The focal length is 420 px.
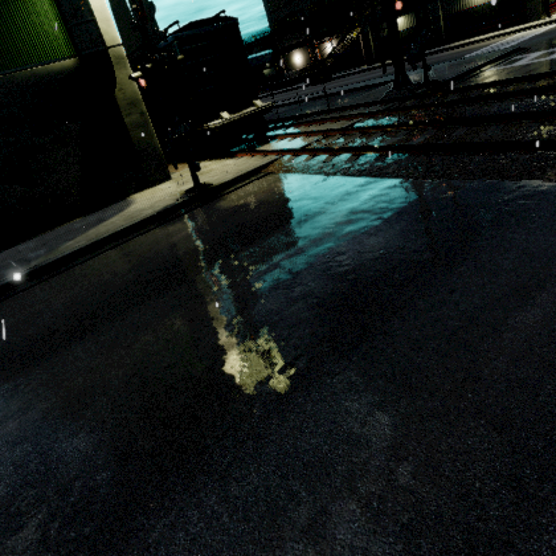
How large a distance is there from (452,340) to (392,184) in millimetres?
5310

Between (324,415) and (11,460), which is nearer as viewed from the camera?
(324,415)

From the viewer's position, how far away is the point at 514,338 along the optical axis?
4.12 metres

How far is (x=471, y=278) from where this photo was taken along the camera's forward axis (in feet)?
16.8

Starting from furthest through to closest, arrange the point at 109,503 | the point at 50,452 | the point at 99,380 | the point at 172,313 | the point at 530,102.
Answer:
the point at 530,102, the point at 172,313, the point at 99,380, the point at 50,452, the point at 109,503

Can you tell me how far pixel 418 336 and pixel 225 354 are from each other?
2168 millimetres

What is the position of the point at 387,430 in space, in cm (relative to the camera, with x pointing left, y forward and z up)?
(-86, 358, -121)

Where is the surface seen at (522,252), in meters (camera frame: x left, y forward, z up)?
(-2.93, 5.34, 0.34)

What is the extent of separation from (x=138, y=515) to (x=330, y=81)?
160ft

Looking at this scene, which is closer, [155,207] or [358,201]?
[358,201]

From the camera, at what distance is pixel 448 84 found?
18.5 m

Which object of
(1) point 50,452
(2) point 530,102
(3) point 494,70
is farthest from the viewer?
(3) point 494,70

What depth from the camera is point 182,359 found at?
5.25 metres

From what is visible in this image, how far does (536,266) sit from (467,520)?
3215mm

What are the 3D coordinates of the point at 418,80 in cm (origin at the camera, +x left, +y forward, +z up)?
(-709, 2131, 1010)

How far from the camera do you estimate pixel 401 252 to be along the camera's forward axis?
6170 mm

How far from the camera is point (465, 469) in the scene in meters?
3.14

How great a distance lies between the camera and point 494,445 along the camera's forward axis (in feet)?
10.6

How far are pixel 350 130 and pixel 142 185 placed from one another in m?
7.79

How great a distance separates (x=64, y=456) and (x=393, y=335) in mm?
3584

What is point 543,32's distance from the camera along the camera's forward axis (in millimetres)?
26872

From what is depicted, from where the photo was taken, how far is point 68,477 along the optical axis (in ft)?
13.2

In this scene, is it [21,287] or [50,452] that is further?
[21,287]
